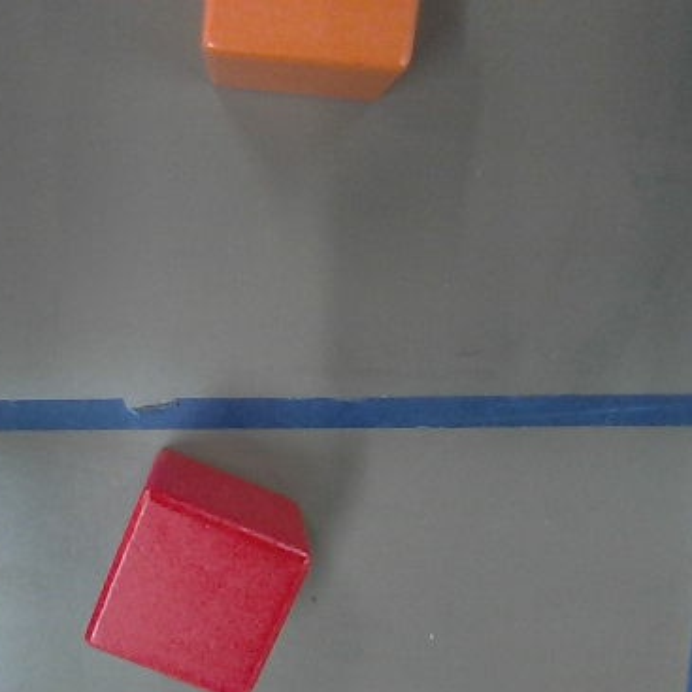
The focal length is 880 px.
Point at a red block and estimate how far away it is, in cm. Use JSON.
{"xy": [210, 564], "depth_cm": 23.5}
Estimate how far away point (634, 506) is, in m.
0.277
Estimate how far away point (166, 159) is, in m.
0.258
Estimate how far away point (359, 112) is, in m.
0.254
